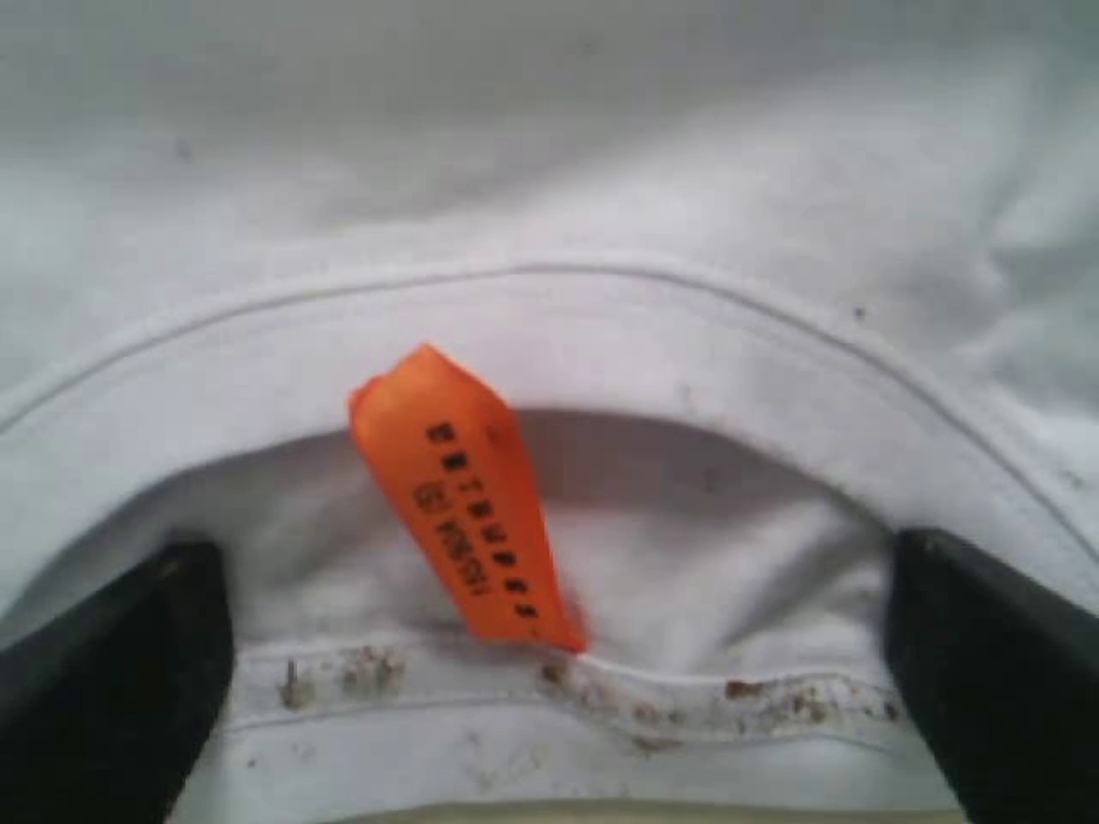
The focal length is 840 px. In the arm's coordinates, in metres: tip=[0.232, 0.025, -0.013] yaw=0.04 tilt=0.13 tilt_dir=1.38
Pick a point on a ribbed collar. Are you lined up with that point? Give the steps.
Ribbed collar: pixel (567, 327)
Where the gripper would land: (558, 598)
Gap right in the image ≈ 0.001 m
Gap up in the image ≈ 0.039 m
Image right, in the arm's axes = (cos(yaw), sin(yaw)) = (cos(0.04), sin(0.04)) = (0.999, 0.040)
Image up, in the arm's axes = (-sin(yaw), cos(yaw)) = (-0.040, 0.999)
Move = gap right · image right + gap up · image up = 0.001 · (0.999, 0.040) + 0.039 · (-0.040, 0.999) = (-0.001, 0.039) m
Goal = tip + move = (0.232, 0.025) + (-0.001, 0.039) = (0.231, 0.064) m
Length of the move = √((-0.001)² + 0.039²) = 0.039 m
Lined up (within 0.02 m)? 0.039 ≥ 0.02, so no
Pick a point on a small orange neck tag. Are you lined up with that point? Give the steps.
Small orange neck tag: pixel (467, 507)
Where the gripper would land: (558, 598)
Gap right in the image ≈ -0.012 m
Gap up in the image ≈ 0.017 m
Image right, in the arm's axes = (cos(yaw), sin(yaw)) = (cos(0.04), sin(0.04)) = (0.999, 0.040)
Image up, in the arm's axes = (-sin(yaw), cos(yaw)) = (-0.040, 0.999)
Move = gap right · image right + gap up · image up = -0.012 · (0.999, 0.040) + 0.017 · (-0.040, 0.999) = (-0.013, 0.017) m
Goal = tip + move = (0.232, 0.025) + (-0.013, 0.017) = (0.219, 0.042) m
Length of the move = √((-0.013)² + 0.017²) = 0.021 m
Lined up (within 0.02 m)? 0.021 ≥ 0.02, so no
